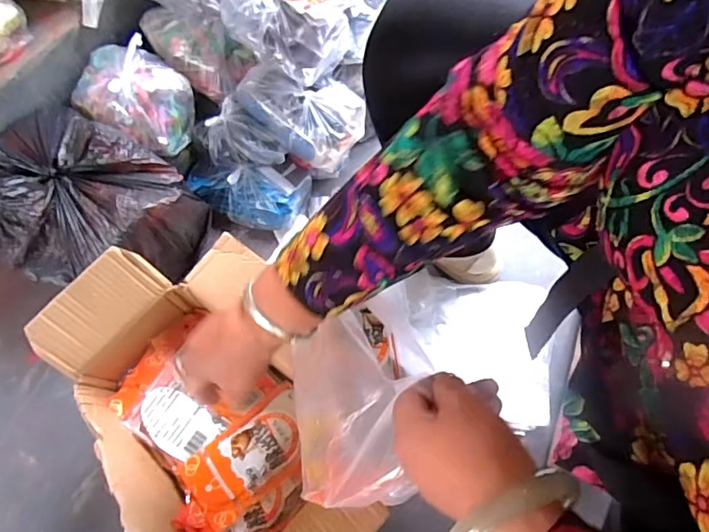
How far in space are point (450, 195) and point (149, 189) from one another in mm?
513

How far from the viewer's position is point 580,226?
403mm

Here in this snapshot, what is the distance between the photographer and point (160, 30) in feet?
2.637

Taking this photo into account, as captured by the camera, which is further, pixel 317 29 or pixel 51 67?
pixel 51 67

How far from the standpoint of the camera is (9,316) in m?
0.770

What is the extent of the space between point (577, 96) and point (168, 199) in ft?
1.895

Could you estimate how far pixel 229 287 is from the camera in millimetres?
577

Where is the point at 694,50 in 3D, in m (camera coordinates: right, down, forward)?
(0.126, -0.080, 0.195)

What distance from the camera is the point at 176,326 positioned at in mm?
636

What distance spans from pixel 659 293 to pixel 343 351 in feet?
1.072

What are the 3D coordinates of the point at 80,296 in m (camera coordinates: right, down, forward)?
(-0.285, 0.032, 0.528)

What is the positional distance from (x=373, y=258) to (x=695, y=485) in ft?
0.679

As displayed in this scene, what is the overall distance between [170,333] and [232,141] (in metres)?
0.303

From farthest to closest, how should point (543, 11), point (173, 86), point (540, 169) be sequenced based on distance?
point (173, 86)
point (540, 169)
point (543, 11)

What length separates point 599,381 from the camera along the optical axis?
0.348 metres

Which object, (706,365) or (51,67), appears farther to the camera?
(51,67)

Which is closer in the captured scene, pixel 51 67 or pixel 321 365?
pixel 321 365

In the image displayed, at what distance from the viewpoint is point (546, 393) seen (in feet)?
2.319

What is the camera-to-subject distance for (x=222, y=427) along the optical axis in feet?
1.895

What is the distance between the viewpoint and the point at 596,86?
0.758 ft

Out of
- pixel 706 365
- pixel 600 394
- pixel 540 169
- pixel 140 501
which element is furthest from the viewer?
pixel 140 501

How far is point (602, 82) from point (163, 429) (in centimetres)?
55.1

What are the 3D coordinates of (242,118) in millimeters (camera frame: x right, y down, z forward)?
(-168, -221, 777)
